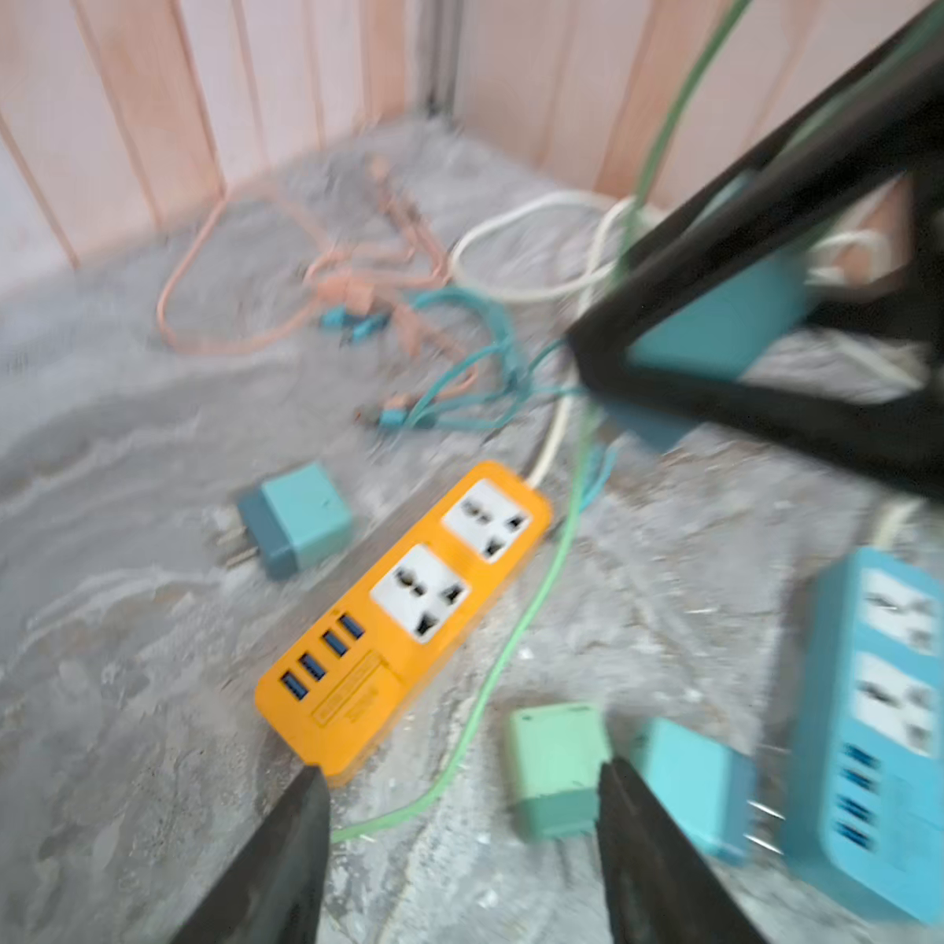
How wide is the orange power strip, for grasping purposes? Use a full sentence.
The true width of the orange power strip is 5.0 cm.
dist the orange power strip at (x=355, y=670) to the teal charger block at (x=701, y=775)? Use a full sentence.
The distance from the orange power strip at (x=355, y=670) to the teal charger block at (x=701, y=775) is 14.7 cm.
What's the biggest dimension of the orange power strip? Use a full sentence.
The longest side of the orange power strip is approximately 15.1 cm.
